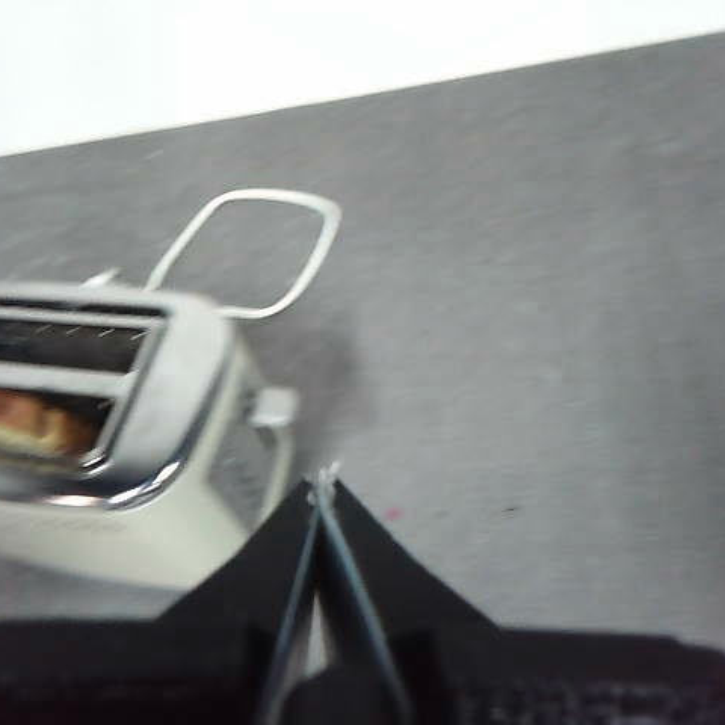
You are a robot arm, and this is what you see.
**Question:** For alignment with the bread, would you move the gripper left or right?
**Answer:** left

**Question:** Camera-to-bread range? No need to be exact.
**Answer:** about 379 mm

